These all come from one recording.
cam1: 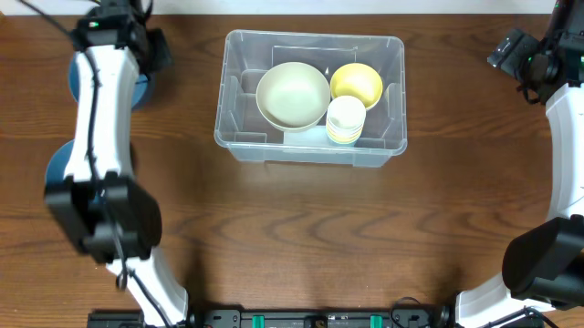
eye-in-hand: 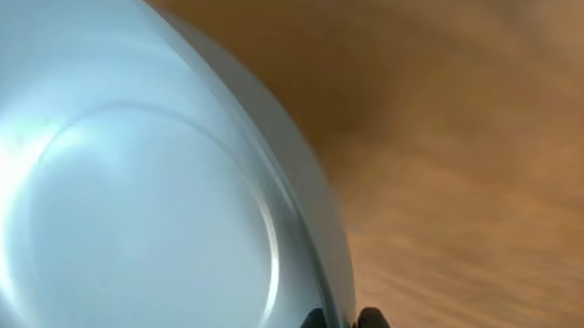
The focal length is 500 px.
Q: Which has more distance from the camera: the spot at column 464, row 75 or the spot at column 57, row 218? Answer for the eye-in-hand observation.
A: the spot at column 464, row 75
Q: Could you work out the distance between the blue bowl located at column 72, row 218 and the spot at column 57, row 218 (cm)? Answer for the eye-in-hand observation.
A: Straight line: 0.5 centimetres.
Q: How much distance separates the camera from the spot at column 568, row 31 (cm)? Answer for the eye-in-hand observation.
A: Maybe 31.0 centimetres.
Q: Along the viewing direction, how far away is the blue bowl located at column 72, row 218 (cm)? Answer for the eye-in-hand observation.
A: Roughly 13.4 centimetres from the viewpoint.
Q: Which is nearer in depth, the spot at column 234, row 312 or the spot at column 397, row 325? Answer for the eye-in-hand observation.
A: The spot at column 234, row 312, I think.
